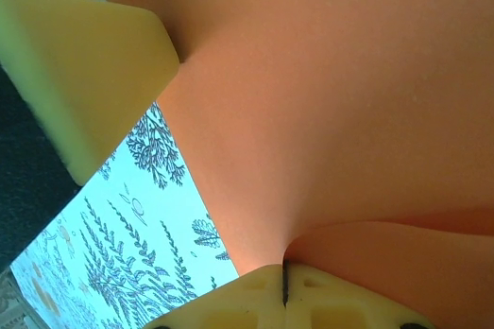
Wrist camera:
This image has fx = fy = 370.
In camera terms, does the TCP go up or down to point at the orange sheet @ (375,89)?
A. down
B. up
B.
Is the orange sheet @ (375,89) right of the gripper or left of it?
A. left
B. right
B.
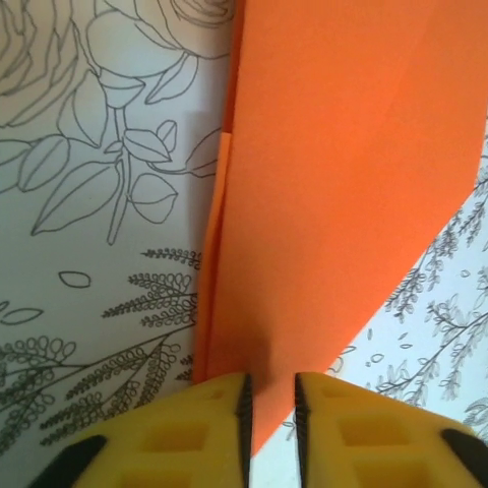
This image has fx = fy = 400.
In camera terms, does the TCP go up or down to point at the orange sheet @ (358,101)?
A. up
B. down
A.
Is the orange sheet right of the gripper or left of it?
A. left
B. right
B.
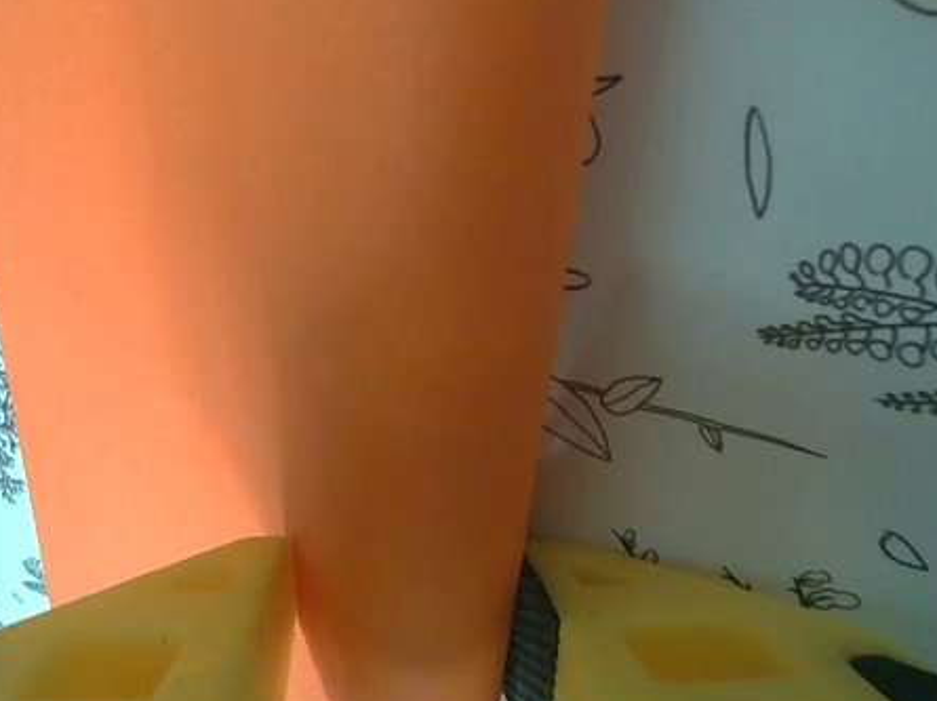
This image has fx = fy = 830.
In camera terms, does the TCP go up or down to point at the orange sheet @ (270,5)?
A. up
B. down
A.
Is the orange sheet right of the gripper or left of it?
A. left
B. right
A.
